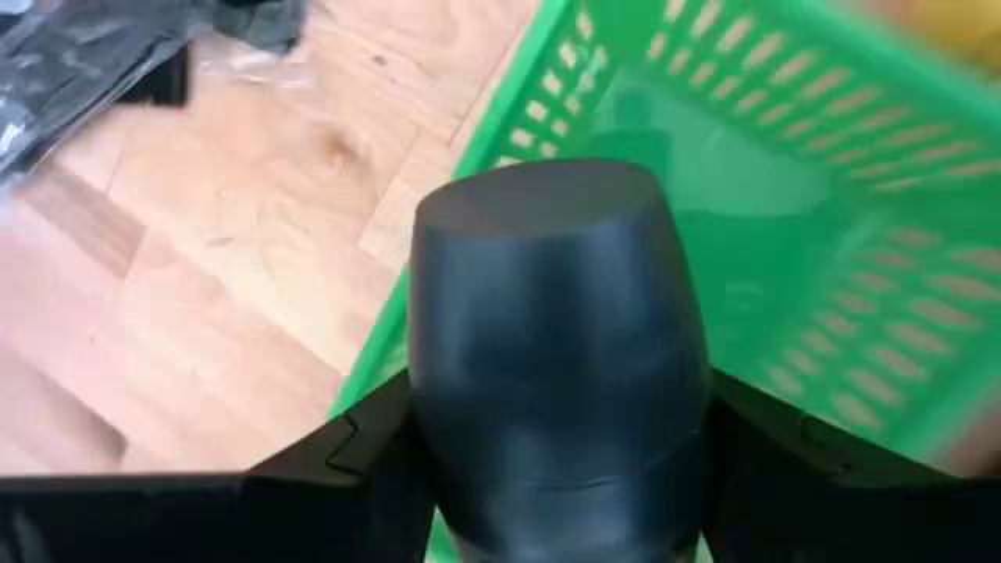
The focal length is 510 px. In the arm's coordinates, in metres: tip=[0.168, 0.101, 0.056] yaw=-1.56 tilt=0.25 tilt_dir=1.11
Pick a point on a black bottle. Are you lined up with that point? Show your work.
Black bottle: pixel (556, 315)
Going straight down, the gripper lands at: (552, 371)
Offset right in the picture ≈ 0.004 m
Offset up in the picture ≈ 0.025 m
Picture right, in the arm's axes = (cos(yaw), sin(yaw)) = (cos(-1.56), sin(-1.56)) = (0.011, -1.000)
Picture up, in the arm's axes = (-sin(yaw), cos(yaw)) = (1.000, 0.011)
Move = offset right · picture right + offset up · picture up = 0.004 · (0.011, -1.000) + 0.025 · (1.000, 0.011) = (0.025, -0.004) m
New position = tip + move = (0.168, 0.101) + (0.025, -0.004) = (0.193, 0.097) m
Distance to move = √(0.025² + (-0.004)²) = 0.025 m
Lined up (within 0.02 m)? 0.025 ≥ 0.02, so no
